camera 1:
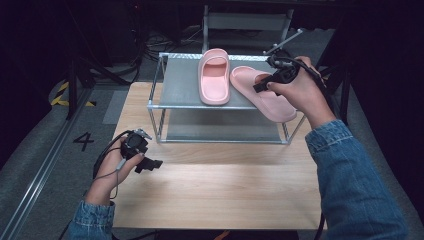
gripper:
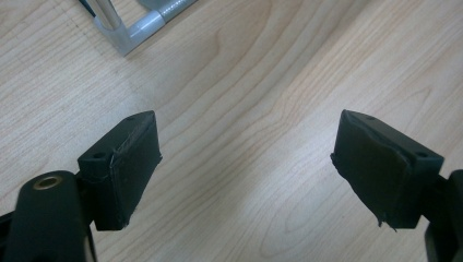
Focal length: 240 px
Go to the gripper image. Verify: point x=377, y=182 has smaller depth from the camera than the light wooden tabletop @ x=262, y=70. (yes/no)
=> Yes
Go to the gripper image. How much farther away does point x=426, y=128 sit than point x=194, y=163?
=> Around 2.3 centimetres deeper.
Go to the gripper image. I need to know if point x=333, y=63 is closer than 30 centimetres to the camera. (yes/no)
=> Yes
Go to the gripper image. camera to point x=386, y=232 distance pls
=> About 15.6 centimetres.
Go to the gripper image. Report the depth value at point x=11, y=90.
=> I'd estimate 14.4 centimetres.
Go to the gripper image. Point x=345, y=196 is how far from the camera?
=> Roughly 15.7 centimetres from the viewpoint.
